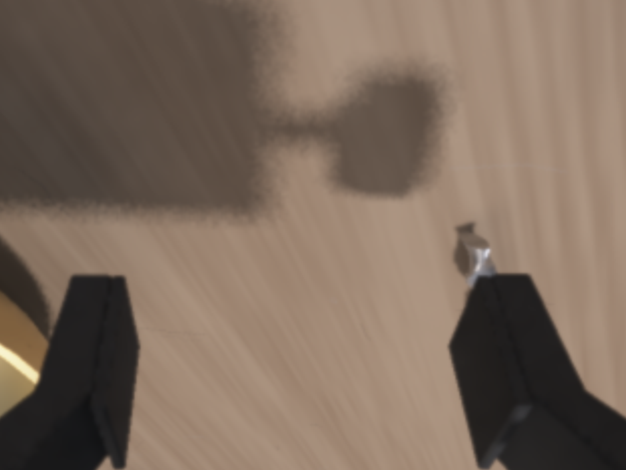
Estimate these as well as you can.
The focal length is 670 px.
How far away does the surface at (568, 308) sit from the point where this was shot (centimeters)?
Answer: That's 19.3 centimeters.
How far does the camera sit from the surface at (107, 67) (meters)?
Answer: Maybe 0.126 meters.
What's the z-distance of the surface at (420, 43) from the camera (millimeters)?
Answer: It's 125 millimeters away.
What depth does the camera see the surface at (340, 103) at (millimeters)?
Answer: Looks like 136 millimeters.
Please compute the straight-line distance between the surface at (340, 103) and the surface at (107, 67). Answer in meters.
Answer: They're about 0.048 meters apart.
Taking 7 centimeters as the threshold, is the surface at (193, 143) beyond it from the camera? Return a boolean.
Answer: true
